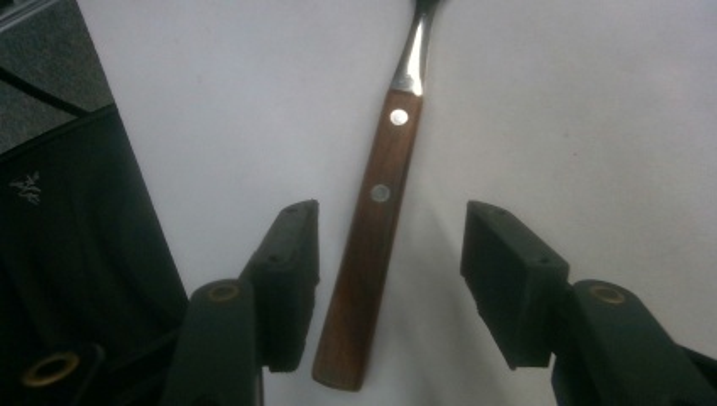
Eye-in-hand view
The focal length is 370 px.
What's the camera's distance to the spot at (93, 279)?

7.7 inches

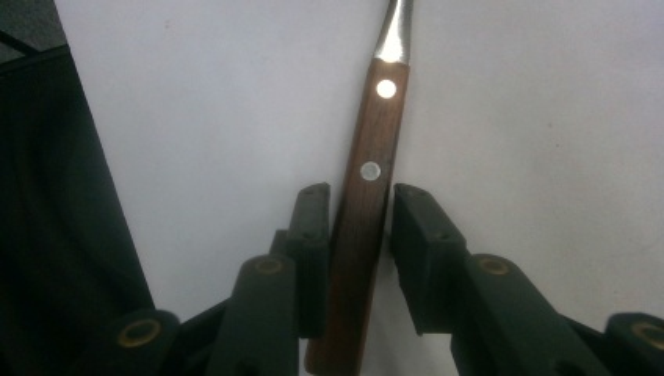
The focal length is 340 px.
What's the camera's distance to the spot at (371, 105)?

3.6 inches

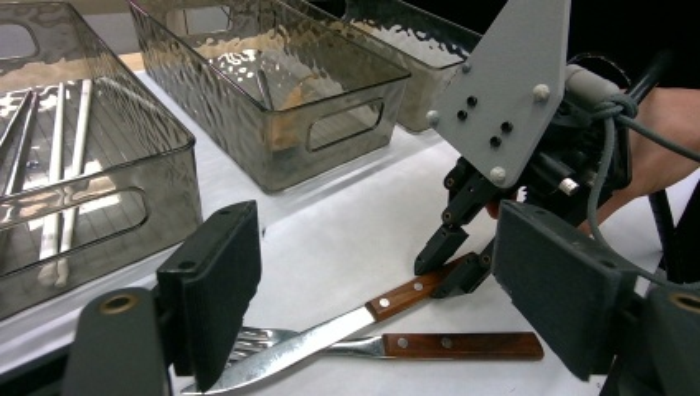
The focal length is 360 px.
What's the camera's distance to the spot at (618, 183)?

6.6 inches

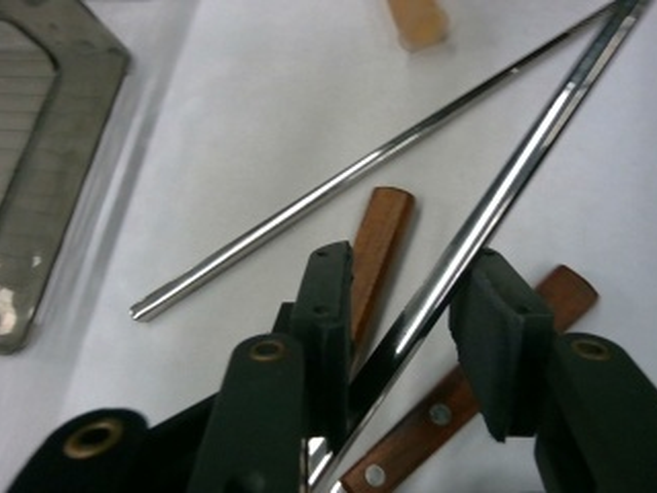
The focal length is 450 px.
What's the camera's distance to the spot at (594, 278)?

5.5 inches

